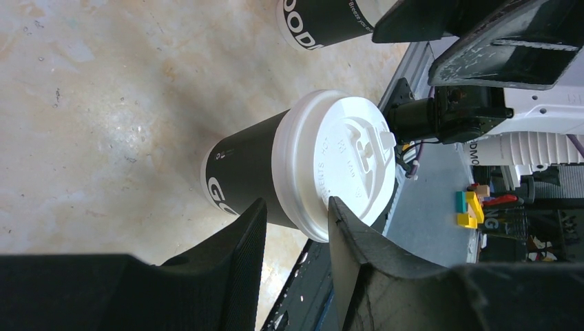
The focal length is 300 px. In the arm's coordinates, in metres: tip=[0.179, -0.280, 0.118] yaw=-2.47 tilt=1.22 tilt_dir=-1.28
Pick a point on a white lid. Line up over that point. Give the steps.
White lid: pixel (333, 160)
Spot straight below the gripper: (296, 204)
Offset right in the picture ≈ 0.016 m
Offset up in the picture ≈ 0.023 m
Picture right, in the arm's axes = (cos(yaw), sin(yaw)) = (cos(-2.47), sin(-2.47)) = (-0.783, -0.622)
Picture up, in the arm's axes = (-sin(yaw), cos(yaw)) = (0.622, -0.783)
Move = offset right × picture right + offset up × picture up = 0.016 × (-0.783, -0.622) + 0.023 × (0.622, -0.783) = (0.002, -0.028) m
Target = tip + move = (0.179, -0.280) + (0.002, -0.028) = (0.181, -0.308) m
Length of the move = √(0.002² + (-0.028)²) = 0.028 m
Lined up before moving (within 0.02 m)? 0.028 ≥ 0.02, so no
